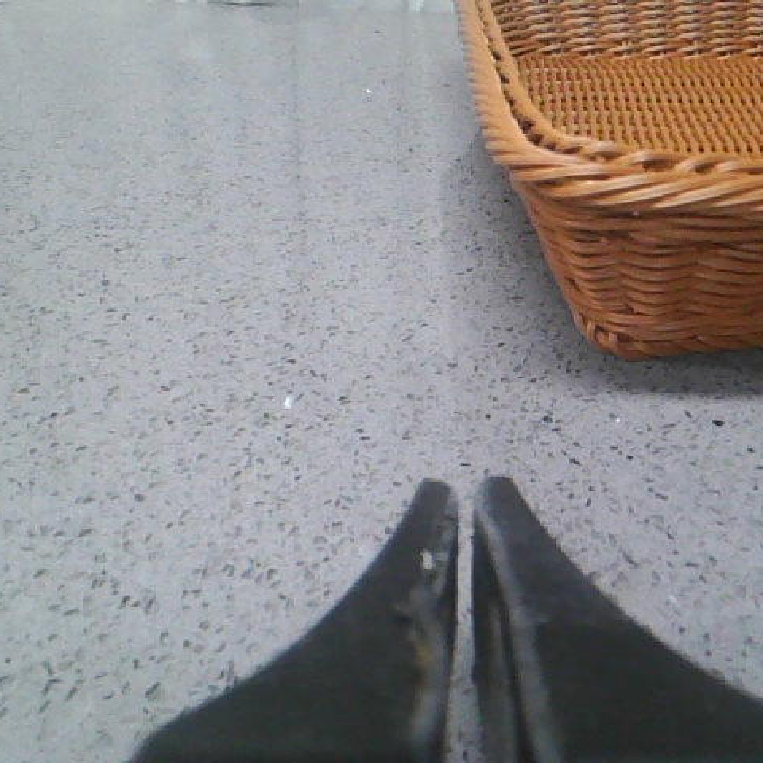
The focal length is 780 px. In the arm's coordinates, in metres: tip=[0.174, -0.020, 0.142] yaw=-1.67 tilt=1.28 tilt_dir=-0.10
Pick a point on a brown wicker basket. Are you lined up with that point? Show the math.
Brown wicker basket: pixel (743, 174)
Going straight down, the gripper lands at: (445, 707)
Gap right in the image ≈ 0.060 m
Gap up in the image ≈ 0.087 m
Image right, in the arm's axes = (cos(yaw), sin(yaw)) = (cos(-1.67), sin(-1.67)) = (-0.099, -0.995)
Image up, in the arm's axes = (-sin(yaw), cos(yaw)) = (0.995, -0.099)
Move = gap right × image right + gap up × image up = 0.060 × (-0.099, -0.995) + 0.087 × (0.995, -0.099) = (0.081, -0.068) m
Goal = tip + move = (0.174, -0.020) + (0.081, -0.068) = (0.255, -0.088) m
Length of the move = √(0.081² + (-0.068)²) = 0.106 m
Lined up (within 0.02 m)? 0.106 ≥ 0.02, so no
